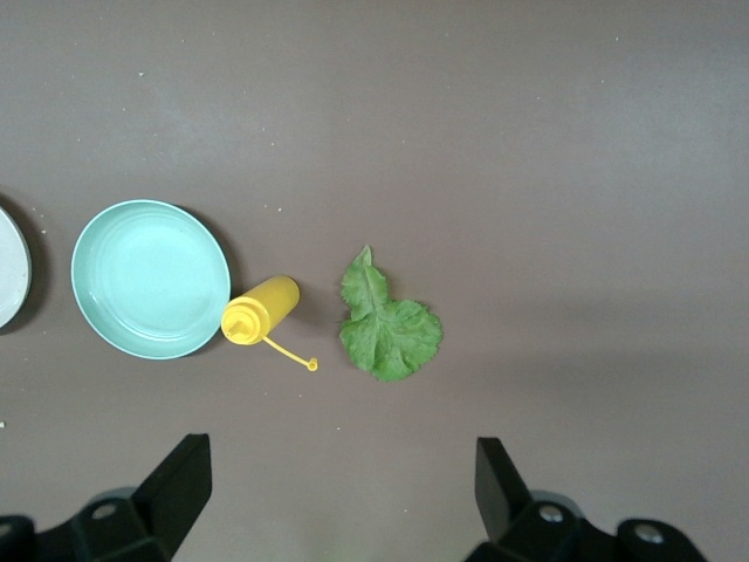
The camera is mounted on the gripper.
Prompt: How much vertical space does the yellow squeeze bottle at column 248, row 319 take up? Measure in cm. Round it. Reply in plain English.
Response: Its top is 15cm up.

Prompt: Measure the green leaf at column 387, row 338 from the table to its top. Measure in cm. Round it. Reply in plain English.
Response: I'd say 2cm.

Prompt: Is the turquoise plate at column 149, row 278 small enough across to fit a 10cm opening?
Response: no

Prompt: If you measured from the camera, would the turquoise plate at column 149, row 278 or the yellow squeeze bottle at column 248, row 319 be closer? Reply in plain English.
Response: The closer one is the yellow squeeze bottle.

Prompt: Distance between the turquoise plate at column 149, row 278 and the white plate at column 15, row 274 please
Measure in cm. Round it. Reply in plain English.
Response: 17cm

